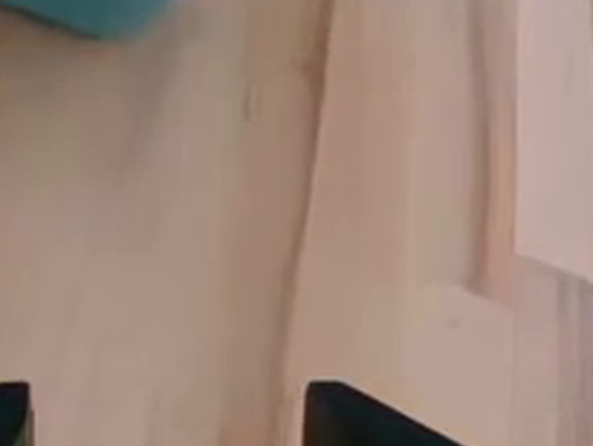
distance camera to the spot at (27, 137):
12.6 inches
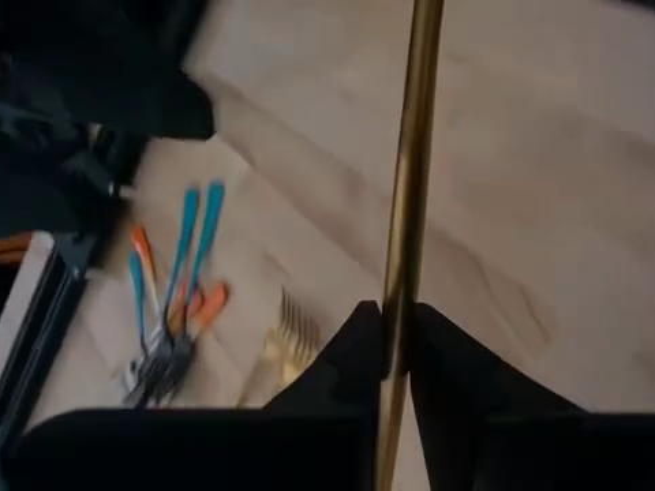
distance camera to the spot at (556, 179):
8.9 inches
